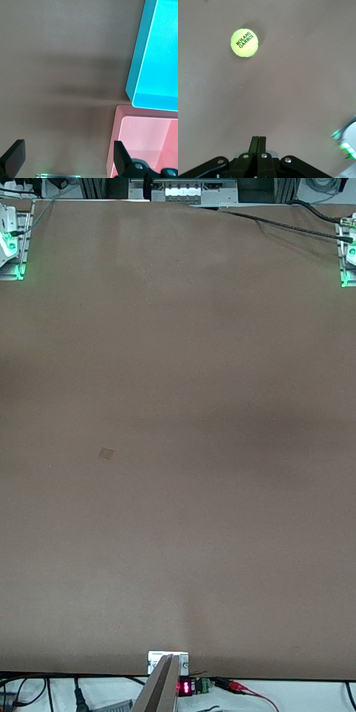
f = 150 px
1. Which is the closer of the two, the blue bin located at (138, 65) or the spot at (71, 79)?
blue bin located at (138, 65)
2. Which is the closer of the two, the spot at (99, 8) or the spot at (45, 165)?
spot at (99, 8)
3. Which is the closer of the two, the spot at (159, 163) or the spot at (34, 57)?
spot at (34, 57)
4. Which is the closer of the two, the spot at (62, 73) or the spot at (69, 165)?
spot at (62, 73)
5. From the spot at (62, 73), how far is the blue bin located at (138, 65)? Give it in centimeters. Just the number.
23.9
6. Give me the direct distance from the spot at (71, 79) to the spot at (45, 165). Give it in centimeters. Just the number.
40.4
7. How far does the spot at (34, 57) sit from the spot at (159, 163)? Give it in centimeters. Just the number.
65.2
